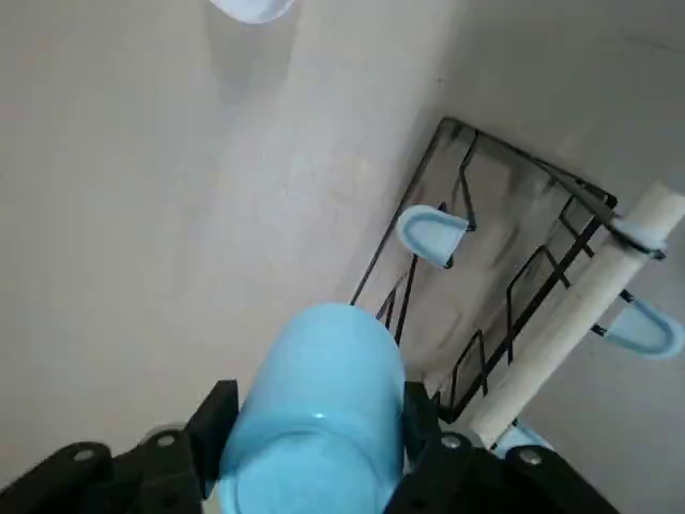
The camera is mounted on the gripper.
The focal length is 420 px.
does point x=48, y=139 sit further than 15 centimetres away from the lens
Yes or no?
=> yes
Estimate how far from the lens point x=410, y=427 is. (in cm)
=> 12 centimetres
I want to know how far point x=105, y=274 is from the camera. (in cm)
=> 39 centimetres
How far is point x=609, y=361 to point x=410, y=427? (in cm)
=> 29 centimetres
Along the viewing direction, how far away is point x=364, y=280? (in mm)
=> 345 millimetres
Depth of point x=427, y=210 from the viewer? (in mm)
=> 163 millimetres
